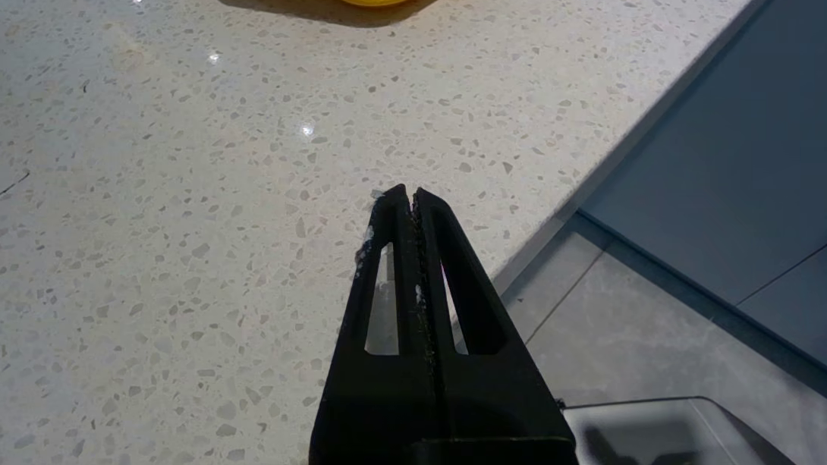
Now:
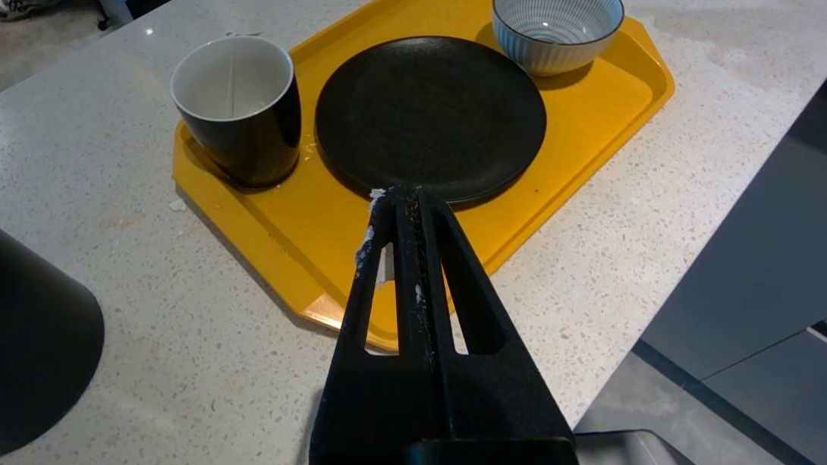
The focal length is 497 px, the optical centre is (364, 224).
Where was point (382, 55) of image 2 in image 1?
out of view
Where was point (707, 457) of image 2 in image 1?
[742, 393]
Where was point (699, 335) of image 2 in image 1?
[735, 247]
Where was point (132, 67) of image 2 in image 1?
out of view
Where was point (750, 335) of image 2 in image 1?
[801, 235]
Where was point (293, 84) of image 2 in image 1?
out of view
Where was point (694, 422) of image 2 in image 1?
[726, 356]
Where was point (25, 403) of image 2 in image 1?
out of view
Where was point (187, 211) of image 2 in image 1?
out of view
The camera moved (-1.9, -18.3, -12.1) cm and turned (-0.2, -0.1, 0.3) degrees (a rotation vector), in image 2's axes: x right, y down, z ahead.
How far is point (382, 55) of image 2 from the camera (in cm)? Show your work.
In image 1: out of view, so can't triangulate
Depth by eye ≈ 48.6 cm
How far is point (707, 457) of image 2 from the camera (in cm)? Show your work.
In image 1: (742, 393)
Lens distortion: small
Without the rotation = (742, 393) rotated by (0.2, 0.1, -0.3) degrees = (744, 389)
Parallax in y = 389 - 457 = -68 px
Pixels from centre = 389 - 224 = 165 px
Depth = (focal length * move down - pixels from centre * move ahead) / parallax = (497 * (-18.3) - 165 * (-12.1)) / (-68) = (-9095.1 - (-1996.5)) / (-68) = -7098.6 / (-68) = 104.4 cm
